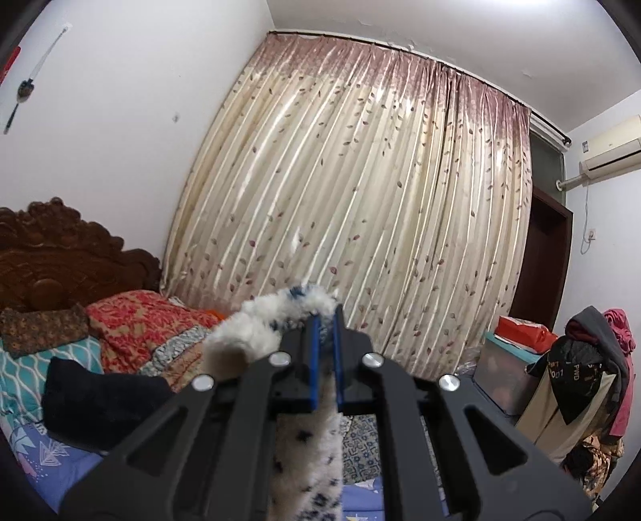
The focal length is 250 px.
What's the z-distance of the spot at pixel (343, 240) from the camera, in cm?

137.7 cm

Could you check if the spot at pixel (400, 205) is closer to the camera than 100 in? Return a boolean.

true

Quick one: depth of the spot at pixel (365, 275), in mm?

1367 mm

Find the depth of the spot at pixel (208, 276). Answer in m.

1.424 m

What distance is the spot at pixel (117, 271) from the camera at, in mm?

970 mm

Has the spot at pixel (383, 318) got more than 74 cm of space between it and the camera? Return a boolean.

true

